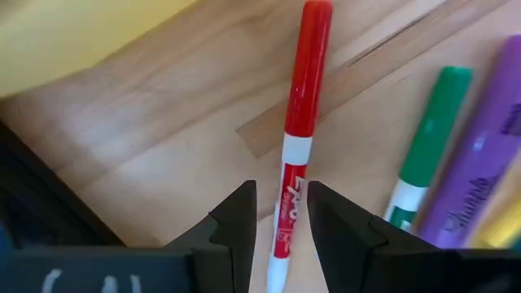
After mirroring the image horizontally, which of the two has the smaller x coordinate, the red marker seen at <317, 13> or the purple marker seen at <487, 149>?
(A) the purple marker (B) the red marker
(A) the purple marker

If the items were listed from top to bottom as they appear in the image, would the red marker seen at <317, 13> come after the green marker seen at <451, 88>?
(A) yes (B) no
(B) no

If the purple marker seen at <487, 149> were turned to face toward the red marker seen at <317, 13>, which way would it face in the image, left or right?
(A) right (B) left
(B) left

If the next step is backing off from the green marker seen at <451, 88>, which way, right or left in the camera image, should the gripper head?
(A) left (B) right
(A) left

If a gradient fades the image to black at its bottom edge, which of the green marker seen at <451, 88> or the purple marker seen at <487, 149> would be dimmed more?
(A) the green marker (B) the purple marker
(B) the purple marker

